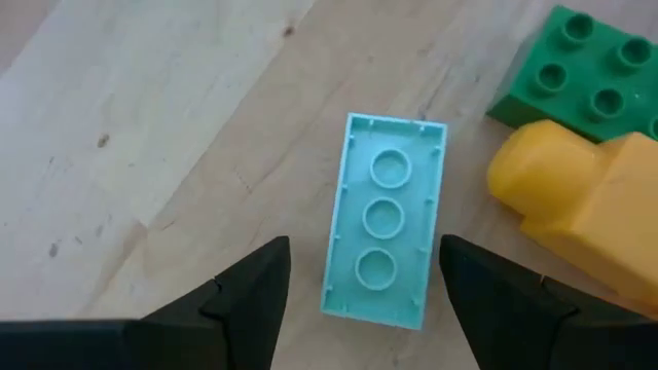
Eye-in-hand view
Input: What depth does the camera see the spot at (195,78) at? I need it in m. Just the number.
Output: 0.140
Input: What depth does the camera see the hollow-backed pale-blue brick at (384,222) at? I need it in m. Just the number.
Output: 0.107
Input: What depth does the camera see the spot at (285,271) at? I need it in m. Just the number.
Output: 0.099
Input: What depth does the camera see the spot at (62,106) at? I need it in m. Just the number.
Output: 0.145
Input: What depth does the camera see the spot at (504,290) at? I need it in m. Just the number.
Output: 0.072
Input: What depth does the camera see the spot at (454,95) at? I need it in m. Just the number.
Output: 0.128
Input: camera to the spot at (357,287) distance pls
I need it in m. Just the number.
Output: 0.106
